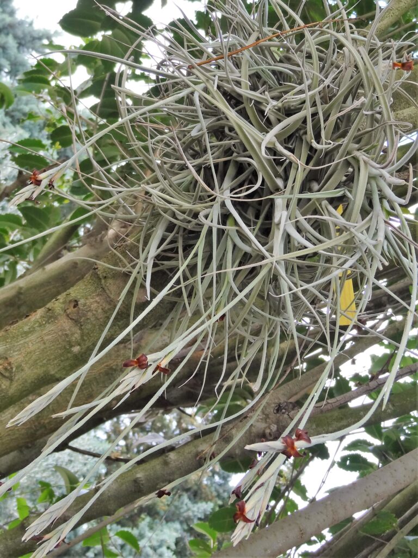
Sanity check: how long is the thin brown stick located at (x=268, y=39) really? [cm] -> 13.1 cm
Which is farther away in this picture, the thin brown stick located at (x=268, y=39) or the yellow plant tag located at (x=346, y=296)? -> the yellow plant tag
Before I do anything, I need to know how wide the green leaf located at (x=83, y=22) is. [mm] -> 30 mm
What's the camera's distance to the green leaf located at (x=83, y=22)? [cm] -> 75.1 cm
